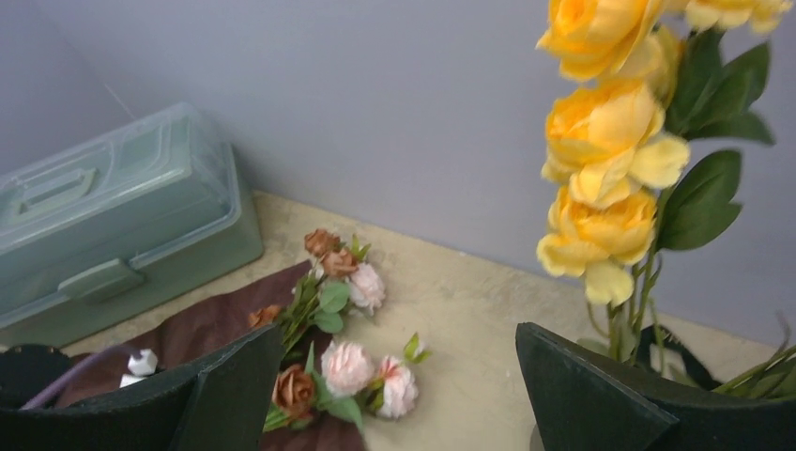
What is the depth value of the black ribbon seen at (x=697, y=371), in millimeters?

442 mm

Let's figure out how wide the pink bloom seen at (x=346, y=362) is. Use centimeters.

6 cm

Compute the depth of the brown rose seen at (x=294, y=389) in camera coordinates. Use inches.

18 in

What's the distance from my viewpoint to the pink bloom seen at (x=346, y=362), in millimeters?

471 mm

